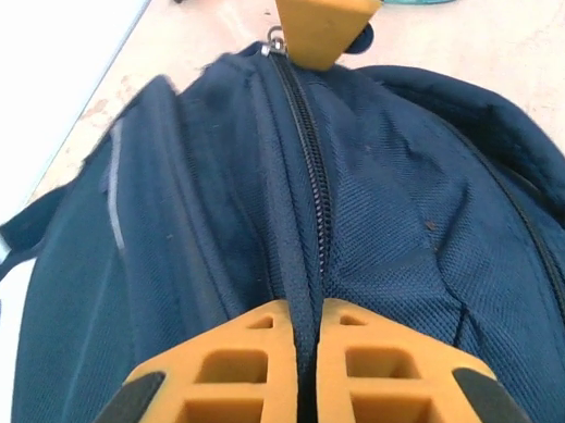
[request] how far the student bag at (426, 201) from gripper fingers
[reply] 0.049 metres.
